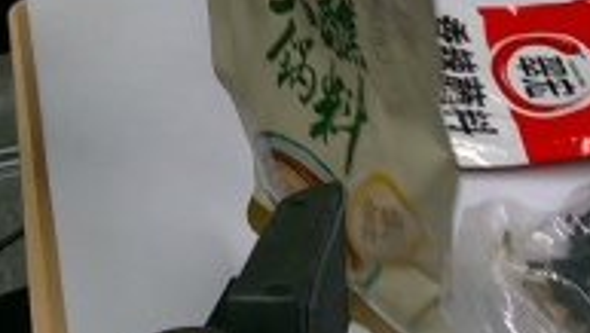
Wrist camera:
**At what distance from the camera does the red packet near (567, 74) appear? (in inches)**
The camera is 14.3 in from the red packet near (567, 74).

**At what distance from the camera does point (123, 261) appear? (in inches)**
The camera is 11.8 in from point (123, 261).

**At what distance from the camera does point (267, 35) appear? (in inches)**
The camera is 6.8 in from point (267, 35).

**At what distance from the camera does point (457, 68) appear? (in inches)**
The camera is 14.8 in from point (457, 68).

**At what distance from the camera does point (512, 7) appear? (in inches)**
The camera is 16.7 in from point (512, 7).

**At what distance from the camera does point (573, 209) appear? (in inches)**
The camera is 10.9 in from point (573, 209).

